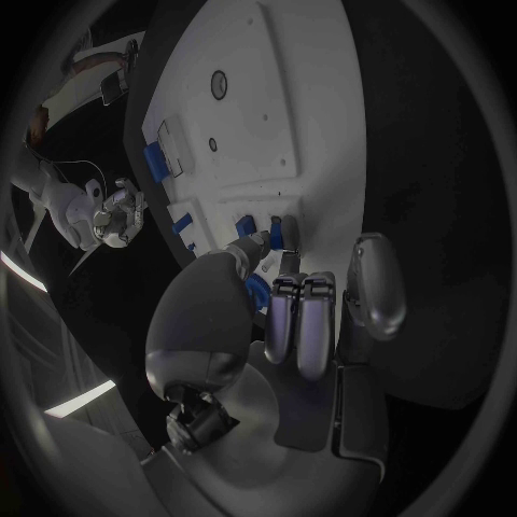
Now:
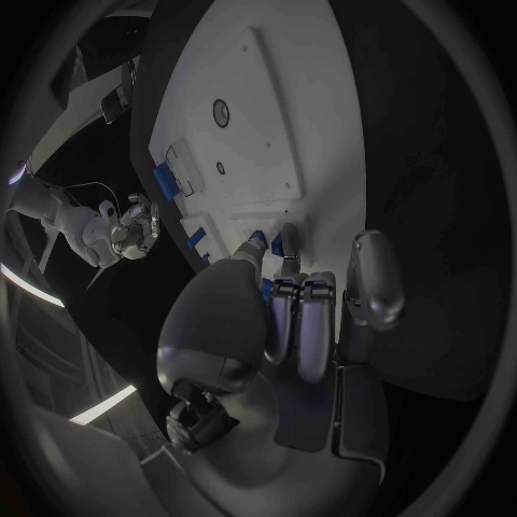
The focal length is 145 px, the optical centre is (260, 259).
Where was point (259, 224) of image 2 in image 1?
[249, 208]
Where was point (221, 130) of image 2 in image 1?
[217, 103]
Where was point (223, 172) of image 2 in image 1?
[215, 149]
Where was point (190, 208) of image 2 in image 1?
[178, 193]
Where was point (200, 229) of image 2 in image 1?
[187, 215]
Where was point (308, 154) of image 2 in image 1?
[307, 131]
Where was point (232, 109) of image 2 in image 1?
[230, 79]
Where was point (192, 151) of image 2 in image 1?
[185, 128]
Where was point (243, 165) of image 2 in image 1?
[237, 140]
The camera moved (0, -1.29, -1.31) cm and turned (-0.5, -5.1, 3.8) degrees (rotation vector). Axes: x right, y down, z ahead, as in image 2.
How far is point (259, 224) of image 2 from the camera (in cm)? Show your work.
Match in image 1: (249, 208)
Lens distortion: too large to triangulate
Depth ≈ 16.4 cm
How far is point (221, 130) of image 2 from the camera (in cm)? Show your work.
Match in image 1: (217, 103)
Lens distortion: too large to triangulate
Depth ≈ 11.5 cm
